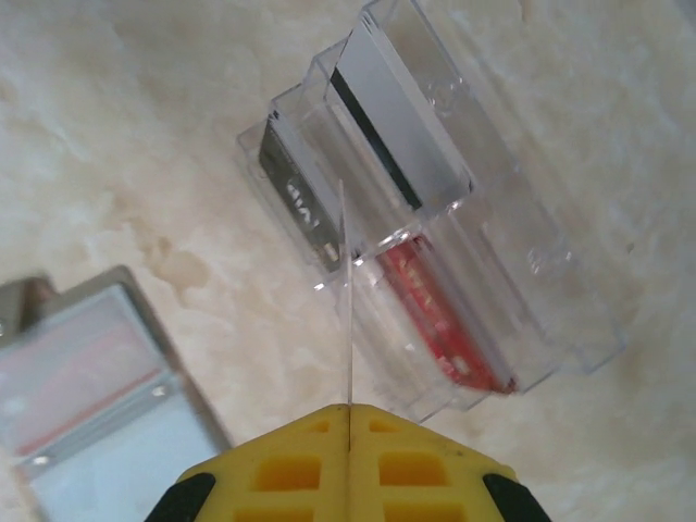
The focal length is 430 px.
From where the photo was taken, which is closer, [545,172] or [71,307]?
[71,307]

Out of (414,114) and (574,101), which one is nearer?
(414,114)

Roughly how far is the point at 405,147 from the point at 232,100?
13.4 cm

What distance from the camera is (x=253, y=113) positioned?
0.277 metres

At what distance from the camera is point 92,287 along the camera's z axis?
25.1 centimetres

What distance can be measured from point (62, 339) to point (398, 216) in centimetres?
20.2

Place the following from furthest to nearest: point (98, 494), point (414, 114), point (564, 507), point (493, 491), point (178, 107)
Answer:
point (564, 507) → point (178, 107) → point (98, 494) → point (414, 114) → point (493, 491)

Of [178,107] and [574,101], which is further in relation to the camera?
[574,101]

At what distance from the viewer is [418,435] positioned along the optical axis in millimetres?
75

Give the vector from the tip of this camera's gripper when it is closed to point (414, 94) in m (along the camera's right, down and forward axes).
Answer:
(0.029, -0.111, 0.095)

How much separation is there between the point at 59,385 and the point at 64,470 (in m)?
0.047

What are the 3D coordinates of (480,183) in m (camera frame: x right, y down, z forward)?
(0.064, -0.040, 0.209)

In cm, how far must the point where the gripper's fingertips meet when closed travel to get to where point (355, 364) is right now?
18.5

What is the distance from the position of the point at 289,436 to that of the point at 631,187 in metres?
0.342

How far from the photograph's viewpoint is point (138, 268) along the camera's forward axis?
0.851ft

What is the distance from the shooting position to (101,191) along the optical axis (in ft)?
0.849

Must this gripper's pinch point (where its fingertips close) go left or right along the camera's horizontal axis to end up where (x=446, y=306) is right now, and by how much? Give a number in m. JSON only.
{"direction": "right", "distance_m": 0.048}

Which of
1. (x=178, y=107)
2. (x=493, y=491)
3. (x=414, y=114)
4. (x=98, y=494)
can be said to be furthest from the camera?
(x=178, y=107)

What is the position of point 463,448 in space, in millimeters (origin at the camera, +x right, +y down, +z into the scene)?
(19, 31, 71)

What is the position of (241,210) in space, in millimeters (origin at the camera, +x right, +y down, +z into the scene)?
(-67, -35, 272)

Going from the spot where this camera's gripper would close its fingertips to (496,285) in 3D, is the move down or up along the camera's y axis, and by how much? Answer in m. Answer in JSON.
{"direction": "up", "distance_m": 0.025}

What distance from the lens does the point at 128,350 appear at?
0.247 metres

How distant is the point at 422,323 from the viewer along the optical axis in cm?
24.5

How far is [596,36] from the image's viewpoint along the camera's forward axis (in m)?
0.323

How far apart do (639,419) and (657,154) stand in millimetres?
199

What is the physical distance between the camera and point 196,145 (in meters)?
0.270

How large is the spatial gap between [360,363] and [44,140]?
238 mm
